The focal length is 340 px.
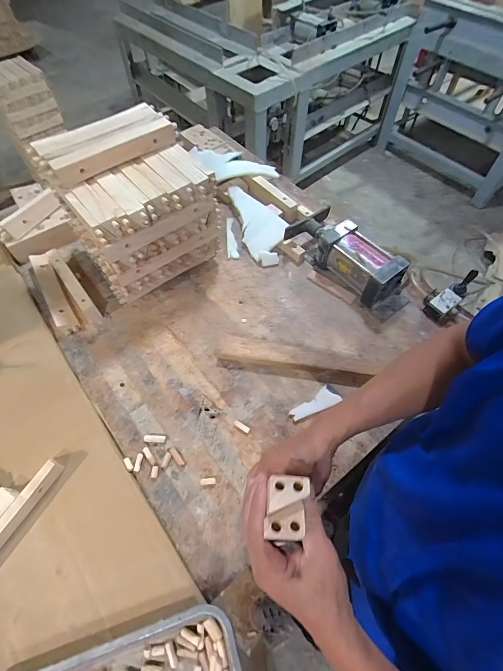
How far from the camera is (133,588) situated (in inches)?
20.79

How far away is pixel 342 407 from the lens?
474mm

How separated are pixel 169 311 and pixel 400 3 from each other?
1913 millimetres

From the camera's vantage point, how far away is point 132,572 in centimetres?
53.9

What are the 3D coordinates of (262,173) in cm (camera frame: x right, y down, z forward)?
(3.3, -47.1, 98.8)

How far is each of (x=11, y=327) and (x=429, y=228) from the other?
214.7 centimetres

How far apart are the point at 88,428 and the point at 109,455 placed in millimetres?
73

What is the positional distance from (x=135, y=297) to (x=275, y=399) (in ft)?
1.343

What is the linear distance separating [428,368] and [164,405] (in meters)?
0.478

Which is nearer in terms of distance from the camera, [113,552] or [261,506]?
[261,506]

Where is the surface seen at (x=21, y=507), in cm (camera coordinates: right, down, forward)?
(-37.4, 28.0, 55.4)

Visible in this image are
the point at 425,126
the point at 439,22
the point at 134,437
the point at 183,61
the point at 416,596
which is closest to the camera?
the point at 416,596

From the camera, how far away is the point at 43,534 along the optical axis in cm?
56.3

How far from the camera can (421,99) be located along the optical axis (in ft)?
6.614

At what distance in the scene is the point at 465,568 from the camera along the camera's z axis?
28.2 cm

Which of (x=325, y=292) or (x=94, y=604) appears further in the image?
(x=325, y=292)

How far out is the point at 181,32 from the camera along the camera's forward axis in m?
1.902

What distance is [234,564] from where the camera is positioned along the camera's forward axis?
1.790 feet

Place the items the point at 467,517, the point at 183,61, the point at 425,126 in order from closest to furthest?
the point at 467,517 → the point at 183,61 → the point at 425,126

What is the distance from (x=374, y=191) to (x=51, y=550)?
2366 millimetres

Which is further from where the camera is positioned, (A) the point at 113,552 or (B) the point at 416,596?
(A) the point at 113,552

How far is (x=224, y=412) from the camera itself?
66.8 cm

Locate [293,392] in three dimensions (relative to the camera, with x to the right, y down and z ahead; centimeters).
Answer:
(8.6, 11.6, 68.9)
